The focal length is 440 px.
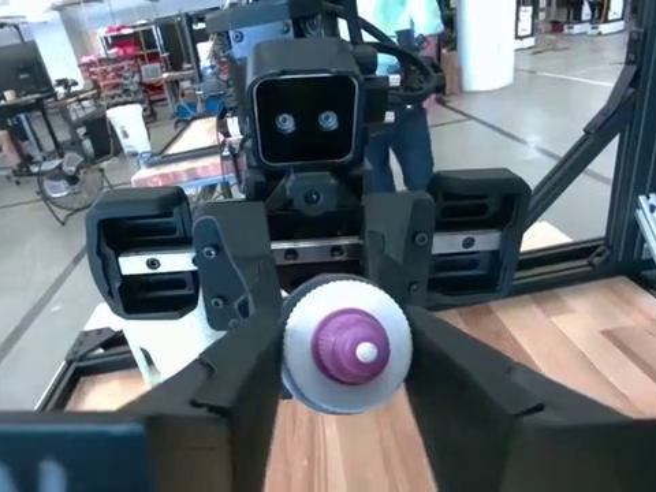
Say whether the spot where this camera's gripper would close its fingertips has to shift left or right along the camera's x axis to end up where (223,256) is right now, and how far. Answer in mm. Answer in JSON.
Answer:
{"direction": "left", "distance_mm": 49}

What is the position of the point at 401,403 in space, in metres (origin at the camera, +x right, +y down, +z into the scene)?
(0.075, 0.164, 0.462)

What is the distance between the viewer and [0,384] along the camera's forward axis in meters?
2.02

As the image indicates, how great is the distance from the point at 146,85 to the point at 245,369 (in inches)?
211.59

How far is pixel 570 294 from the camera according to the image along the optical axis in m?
0.59

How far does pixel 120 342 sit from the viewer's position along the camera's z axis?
613mm

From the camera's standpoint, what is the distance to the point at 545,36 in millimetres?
5630

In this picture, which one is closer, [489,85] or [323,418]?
[323,418]

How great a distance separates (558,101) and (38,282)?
15.417 feet

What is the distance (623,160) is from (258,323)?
0.60m

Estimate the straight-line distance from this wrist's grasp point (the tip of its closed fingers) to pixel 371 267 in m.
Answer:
0.06

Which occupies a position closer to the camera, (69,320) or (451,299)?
(451,299)

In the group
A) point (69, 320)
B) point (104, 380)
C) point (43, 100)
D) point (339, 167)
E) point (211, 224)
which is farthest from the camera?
point (43, 100)

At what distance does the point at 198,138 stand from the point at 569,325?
6.001ft

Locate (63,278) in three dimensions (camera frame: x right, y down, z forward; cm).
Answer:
(-184.8, 22.4, 298.3)

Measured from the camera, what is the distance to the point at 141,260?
7.68 inches

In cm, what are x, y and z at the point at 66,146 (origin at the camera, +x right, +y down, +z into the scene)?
(-273.4, -103.5, 446.9)

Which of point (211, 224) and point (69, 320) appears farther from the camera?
point (69, 320)

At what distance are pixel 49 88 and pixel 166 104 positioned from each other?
3.839 feet

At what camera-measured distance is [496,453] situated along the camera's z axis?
0.07 meters

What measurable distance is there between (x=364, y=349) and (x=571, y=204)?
2825 millimetres

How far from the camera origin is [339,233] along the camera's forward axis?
0.21 metres

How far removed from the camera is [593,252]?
0.63 m

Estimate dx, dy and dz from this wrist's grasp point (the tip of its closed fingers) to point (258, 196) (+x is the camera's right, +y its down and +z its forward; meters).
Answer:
(-0.037, -0.044, 0.097)

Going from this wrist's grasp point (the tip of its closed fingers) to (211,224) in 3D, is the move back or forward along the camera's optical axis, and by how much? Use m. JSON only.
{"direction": "forward", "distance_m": 0.068}

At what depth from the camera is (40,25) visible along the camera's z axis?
4340 mm

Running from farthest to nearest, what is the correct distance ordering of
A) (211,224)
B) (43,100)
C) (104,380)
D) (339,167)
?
(43,100) → (104,380) → (339,167) → (211,224)
